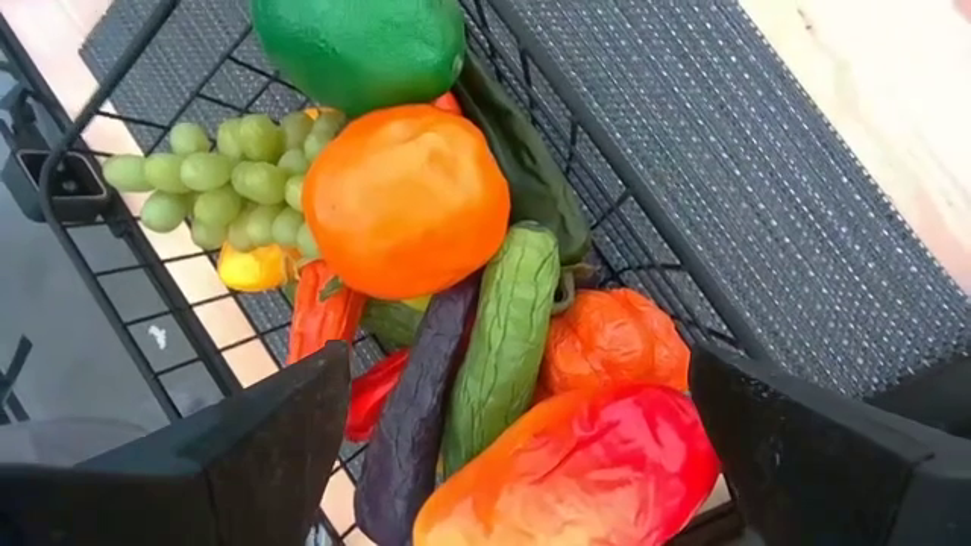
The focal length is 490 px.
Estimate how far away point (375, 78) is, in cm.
16.9
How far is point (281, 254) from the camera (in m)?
0.260
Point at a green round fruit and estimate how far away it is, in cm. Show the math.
Location: (369, 55)
Edges: (269, 59), (463, 59)
Apparent span = 463 - 269 = 194 px
Physical span: about 7.1 cm
Depth = focal length * physical span / apparent span = 490 * 7.1 / 194 = 17.9 cm
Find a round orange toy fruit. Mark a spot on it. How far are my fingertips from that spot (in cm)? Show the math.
Where the fingertips would meet: pixel (528, 360), depth: about 10.9 cm
Round orange toy fruit: pixel (405, 188), depth: about 16.0 cm
Ahead = object depth - fingertip depth = 16.0 - 10.9 = 5.1 cm
Right of the fingertips: about -3.5 cm
Down from the fingertips: about -4.7 cm
Total distance = sqrt(ahead^2 + right^2 + down^2) = sqrt(5.1^2 + (-3.5)^2 + (-4.7)^2) = 7.8 cm
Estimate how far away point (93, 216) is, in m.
0.371
